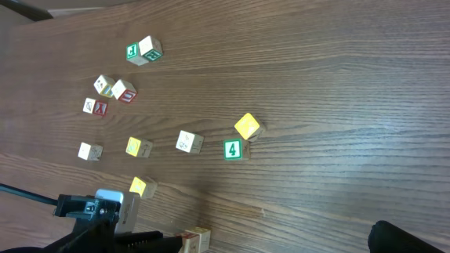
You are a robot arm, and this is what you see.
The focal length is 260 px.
If fog creeps into the image from the top edge, which of the white turtle-pictured cube at <189, 144> or the yellow cube at <143, 186> is swallowed first? -> The white turtle-pictured cube.
Trading the positions of the yellow cube at <143, 186> and the yellow-faced cube at <249, 128>, which of them, the yellow-faced cube at <249, 128> or the yellow cube at <143, 186>, moves to the right? -> The yellow cube.
Going left to right through the image, is the yellow-faced cube at <249, 128> the first of the yellow cube at <143, 186> and the yellow-faced cube at <249, 128> you would count? -> No.
